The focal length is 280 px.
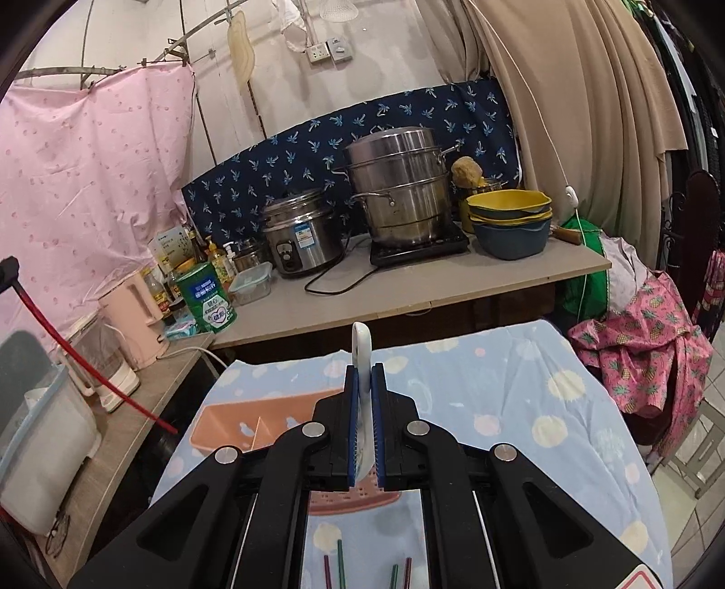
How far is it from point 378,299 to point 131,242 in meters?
0.96

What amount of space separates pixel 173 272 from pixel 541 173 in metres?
1.41

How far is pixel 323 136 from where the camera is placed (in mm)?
919

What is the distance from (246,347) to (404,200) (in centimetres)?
56.4

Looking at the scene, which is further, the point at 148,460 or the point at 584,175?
the point at 584,175

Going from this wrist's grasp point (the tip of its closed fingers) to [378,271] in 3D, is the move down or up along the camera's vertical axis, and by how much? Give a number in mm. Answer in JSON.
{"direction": "up", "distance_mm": 131}

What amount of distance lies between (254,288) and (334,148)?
596 mm

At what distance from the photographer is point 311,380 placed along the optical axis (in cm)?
47.7

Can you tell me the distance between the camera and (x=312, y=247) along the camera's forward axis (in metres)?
0.86

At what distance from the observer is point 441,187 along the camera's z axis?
702 mm

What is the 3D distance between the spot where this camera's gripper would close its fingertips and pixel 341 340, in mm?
581

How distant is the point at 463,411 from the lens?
34.5cm

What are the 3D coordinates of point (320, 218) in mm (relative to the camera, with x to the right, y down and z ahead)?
(-140, -273, 852)

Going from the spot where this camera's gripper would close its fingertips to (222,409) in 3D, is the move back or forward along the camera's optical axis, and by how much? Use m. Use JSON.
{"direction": "forward", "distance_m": 0.127}

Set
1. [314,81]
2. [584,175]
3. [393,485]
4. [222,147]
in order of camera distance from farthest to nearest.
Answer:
[222,147] → [314,81] → [584,175] → [393,485]

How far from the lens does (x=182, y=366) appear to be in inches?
21.69

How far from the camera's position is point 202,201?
3.528 ft

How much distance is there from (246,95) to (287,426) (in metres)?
1.32

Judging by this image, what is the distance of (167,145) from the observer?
853mm

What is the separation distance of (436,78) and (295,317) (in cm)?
109.9

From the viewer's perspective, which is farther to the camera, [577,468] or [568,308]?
[568,308]

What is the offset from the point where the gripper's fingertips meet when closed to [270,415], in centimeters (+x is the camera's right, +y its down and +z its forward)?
(-9.7, 7.6, 13.1)

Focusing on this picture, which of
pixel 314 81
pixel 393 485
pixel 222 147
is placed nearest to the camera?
pixel 393 485

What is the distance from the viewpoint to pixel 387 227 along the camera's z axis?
0.74 m

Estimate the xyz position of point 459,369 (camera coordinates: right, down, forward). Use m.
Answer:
(0.149, 0.102, 0.416)

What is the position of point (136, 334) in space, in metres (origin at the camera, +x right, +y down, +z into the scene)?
(-0.615, 0.079, 0.571)

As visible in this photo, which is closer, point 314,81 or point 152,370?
point 152,370
